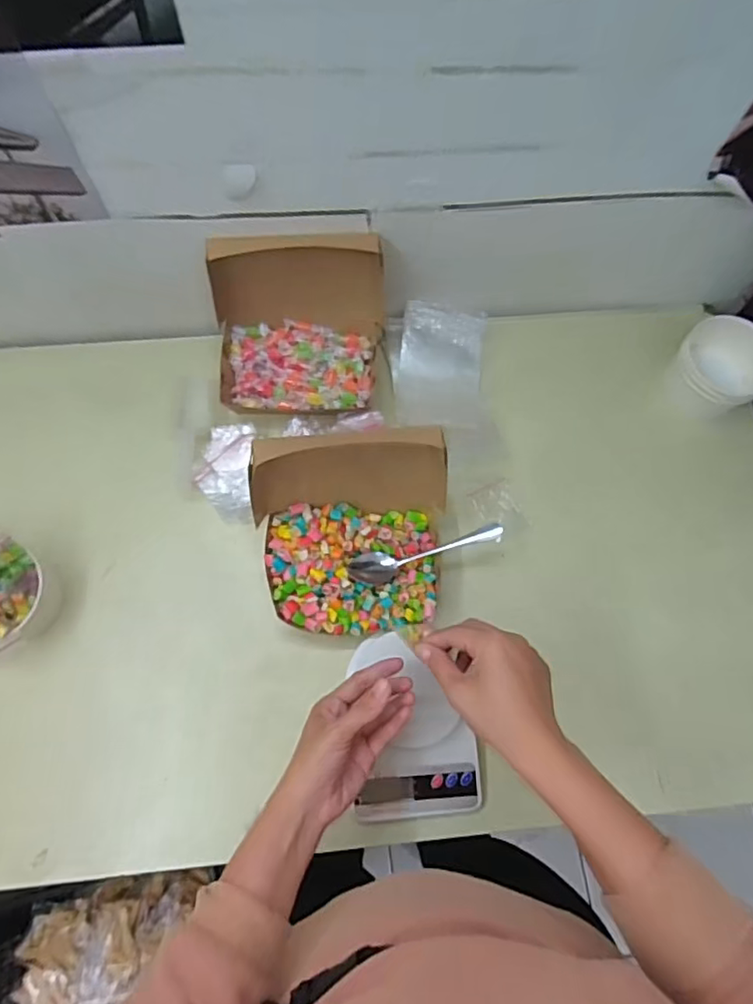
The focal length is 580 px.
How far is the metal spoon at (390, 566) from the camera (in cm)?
61.6
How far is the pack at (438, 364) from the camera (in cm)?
72.1
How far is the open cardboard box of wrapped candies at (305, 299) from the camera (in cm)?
65.4
